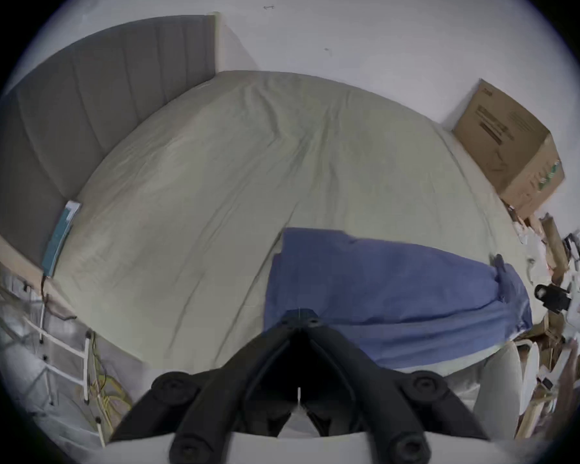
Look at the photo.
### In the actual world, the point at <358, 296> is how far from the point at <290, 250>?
97mm

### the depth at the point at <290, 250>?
218mm

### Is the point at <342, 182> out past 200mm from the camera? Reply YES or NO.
YES

